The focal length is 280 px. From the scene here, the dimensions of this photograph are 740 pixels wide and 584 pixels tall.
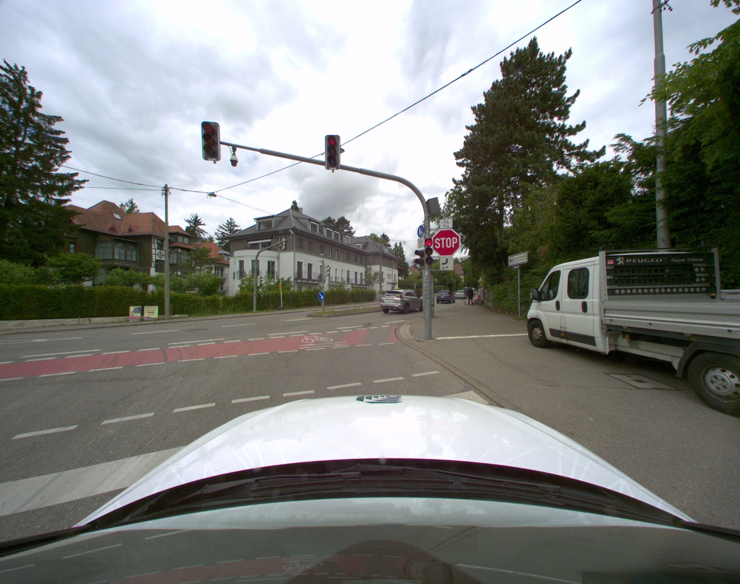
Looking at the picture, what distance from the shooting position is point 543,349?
7003 mm

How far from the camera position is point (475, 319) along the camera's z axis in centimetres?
1365

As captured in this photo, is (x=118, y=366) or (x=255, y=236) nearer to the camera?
(x=118, y=366)

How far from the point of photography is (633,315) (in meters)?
4.44

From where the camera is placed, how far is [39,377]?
525cm

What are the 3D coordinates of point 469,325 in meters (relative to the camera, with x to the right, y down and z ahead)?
(4.00, 1.47, 11.69)

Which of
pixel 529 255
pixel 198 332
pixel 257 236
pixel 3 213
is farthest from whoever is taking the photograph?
pixel 257 236

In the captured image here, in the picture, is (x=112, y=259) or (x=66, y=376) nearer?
(x=66, y=376)

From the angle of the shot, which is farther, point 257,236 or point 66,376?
point 257,236

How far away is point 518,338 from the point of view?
8.67m

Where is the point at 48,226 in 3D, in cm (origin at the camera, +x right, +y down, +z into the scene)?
(-3418, -661, 2896)

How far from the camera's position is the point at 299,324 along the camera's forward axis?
43.0ft

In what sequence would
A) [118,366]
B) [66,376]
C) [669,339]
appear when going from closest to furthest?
1. [669,339]
2. [66,376]
3. [118,366]

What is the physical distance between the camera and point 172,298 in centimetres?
2196

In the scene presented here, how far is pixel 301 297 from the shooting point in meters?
29.5

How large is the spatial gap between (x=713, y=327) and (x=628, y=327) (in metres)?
1.23

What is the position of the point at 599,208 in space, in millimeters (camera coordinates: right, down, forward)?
(6932, -2509, 8574)

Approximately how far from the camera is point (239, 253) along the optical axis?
116 ft

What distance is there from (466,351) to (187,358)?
676 centimetres

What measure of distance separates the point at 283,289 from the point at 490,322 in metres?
25.8

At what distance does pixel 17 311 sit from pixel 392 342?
25.0 meters

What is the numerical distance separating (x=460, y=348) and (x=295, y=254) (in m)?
31.8

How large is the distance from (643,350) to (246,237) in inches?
1657
